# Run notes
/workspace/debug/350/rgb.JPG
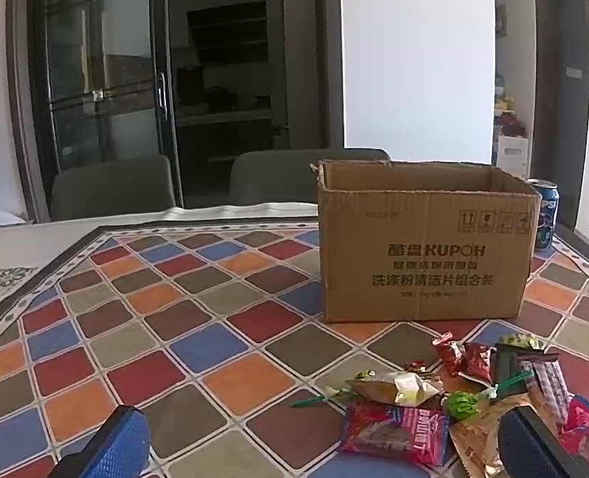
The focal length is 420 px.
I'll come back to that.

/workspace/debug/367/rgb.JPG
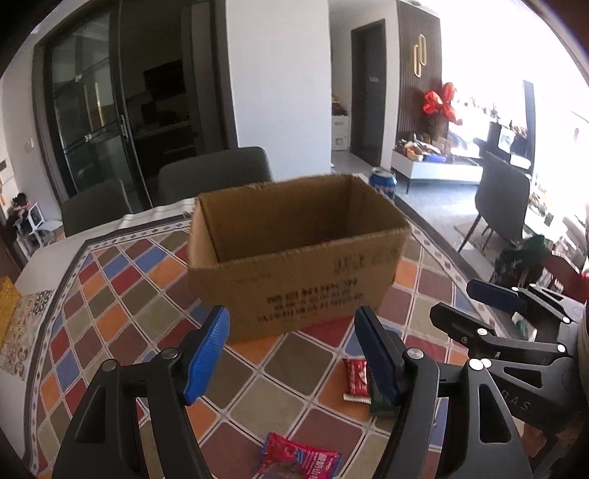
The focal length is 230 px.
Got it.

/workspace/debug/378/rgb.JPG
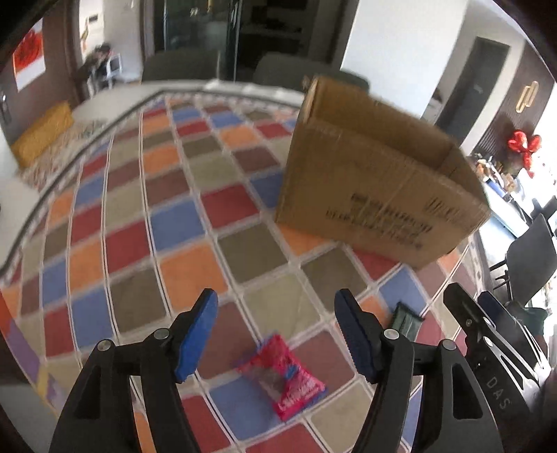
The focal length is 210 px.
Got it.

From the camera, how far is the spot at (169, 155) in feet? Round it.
It's roughly 1 foot from the lens.
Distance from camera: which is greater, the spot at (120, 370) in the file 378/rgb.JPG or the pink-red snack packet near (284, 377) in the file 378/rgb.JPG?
The pink-red snack packet near (284, 377) in the file 378/rgb.JPG is deeper.
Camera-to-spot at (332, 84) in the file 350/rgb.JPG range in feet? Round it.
About 5 feet.
